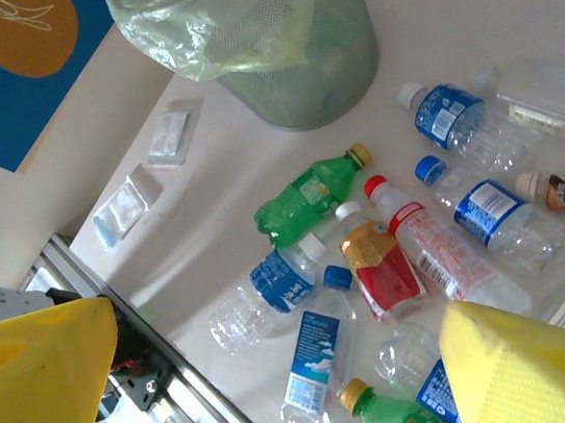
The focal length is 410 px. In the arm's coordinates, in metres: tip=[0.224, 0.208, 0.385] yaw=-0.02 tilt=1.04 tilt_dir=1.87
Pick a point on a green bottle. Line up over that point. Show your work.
Green bottle: pixel (287, 217)
Going straight down, the gripper lands at: (459, 374)
Offset right in the image ≈ -0.155 m
Offset up in the image ≈ 0.169 m
Image right, in the arm's axes = (cos(yaw), sin(yaw)) = (cos(-0.02), sin(-0.02)) = (1.000, -0.020)
Image up, in the arm's axes = (-sin(yaw), cos(yaw)) = (0.020, 1.000)
Move = offset right × image right + offset up × image up = -0.155 × (1.000, -0.020) + 0.169 × (0.020, 1.000) = (-0.152, 0.172) m
New position = tip + move = (0.224, 0.208) + (-0.152, 0.172) = (0.072, 0.380) m
Distance to move = √((-0.152)² + 0.172²) = 0.230 m
Already lined up (within 0.02 m)? 0.230 ≥ 0.02, so no
